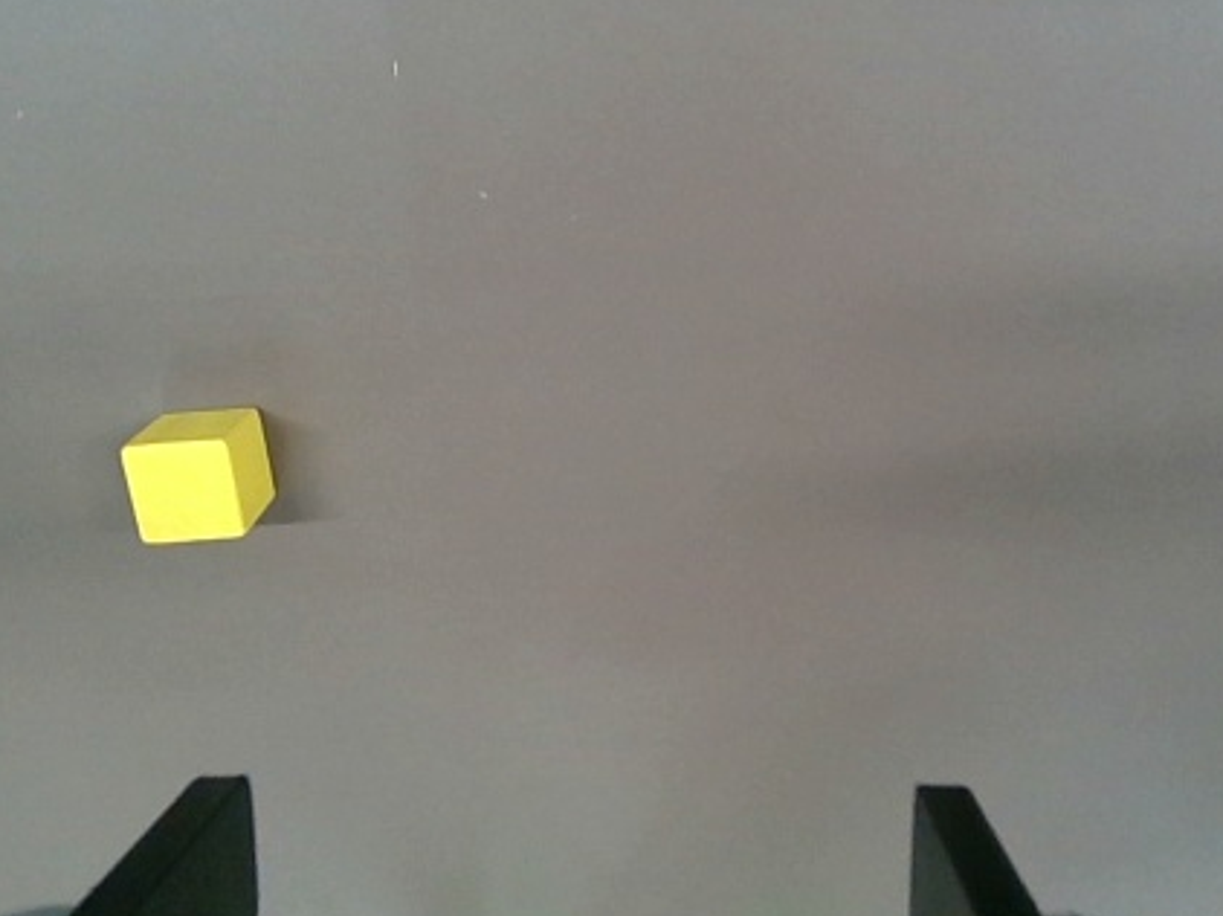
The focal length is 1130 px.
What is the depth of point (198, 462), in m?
0.501
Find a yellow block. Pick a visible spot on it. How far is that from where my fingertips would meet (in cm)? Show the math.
Where the fingertips would meet: pixel (594, 812), depth ≈ 16.4 cm
Yellow block: pixel (201, 479), depth ≈ 50.3 cm
Forward = object depth - fingertip depth = 50.3 - 16.4 = 33.9 cm
Right of the fingertips ≈ -19.9 cm
Down from the fingertips ≈ -2.6 cm
Straight-line distance = √(forward² + right² + down²) = √(33.9² + (-19.9)² + (-2.6)²) = 39.4 cm
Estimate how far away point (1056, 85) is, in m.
0.512
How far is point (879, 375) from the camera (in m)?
0.551
